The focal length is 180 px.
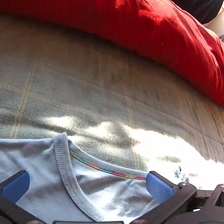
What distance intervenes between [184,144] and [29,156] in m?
0.27

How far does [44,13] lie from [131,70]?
0.20 metres

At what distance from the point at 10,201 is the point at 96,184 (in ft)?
0.41

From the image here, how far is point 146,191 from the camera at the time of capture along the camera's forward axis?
8.16 inches

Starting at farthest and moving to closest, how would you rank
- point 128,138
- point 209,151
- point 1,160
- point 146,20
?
point 209,151 > point 146,20 > point 128,138 > point 1,160

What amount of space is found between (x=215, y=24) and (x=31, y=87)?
2.59 metres

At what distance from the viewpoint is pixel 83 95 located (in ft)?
0.81

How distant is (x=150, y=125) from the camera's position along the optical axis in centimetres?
29.2

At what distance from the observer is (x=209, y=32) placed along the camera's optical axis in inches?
24.62

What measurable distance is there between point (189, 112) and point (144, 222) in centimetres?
38.3

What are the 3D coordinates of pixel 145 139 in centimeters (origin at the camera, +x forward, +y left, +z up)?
(26.3, -5.1, -4.0)

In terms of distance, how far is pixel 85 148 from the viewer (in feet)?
0.65

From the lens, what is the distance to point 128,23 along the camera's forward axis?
0.32 metres

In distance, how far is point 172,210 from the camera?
0.222 ft

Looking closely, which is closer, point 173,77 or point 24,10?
point 24,10

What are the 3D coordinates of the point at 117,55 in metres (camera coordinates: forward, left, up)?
(0.358, -0.014, 0.116)

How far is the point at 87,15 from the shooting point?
0.968 feet

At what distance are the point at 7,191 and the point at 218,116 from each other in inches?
24.61

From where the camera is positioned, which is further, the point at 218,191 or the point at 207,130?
the point at 207,130

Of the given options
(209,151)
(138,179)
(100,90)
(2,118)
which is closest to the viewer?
(2,118)

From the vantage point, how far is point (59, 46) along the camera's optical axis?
0.28 metres

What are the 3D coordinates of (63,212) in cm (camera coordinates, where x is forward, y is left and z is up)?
(14.5, 4.4, -9.4)

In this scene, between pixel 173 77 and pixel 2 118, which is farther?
pixel 173 77
